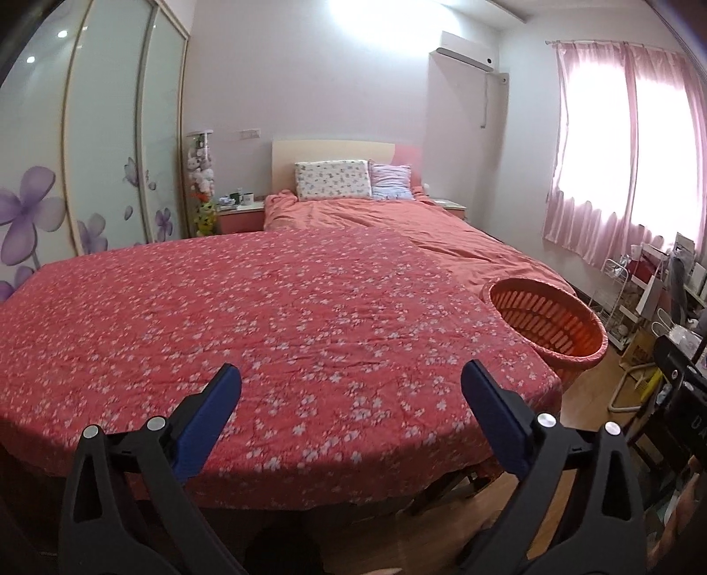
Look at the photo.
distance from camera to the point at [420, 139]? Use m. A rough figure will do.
2.5 metres.

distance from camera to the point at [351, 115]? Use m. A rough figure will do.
2.2 metres.

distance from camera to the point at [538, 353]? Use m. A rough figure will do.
0.3 metres.

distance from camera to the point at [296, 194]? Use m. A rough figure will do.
2.2 metres.

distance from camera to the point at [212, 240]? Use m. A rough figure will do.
0.6 metres.

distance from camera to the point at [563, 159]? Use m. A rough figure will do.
1.8 metres.

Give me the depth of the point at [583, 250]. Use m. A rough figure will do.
1.8 metres.

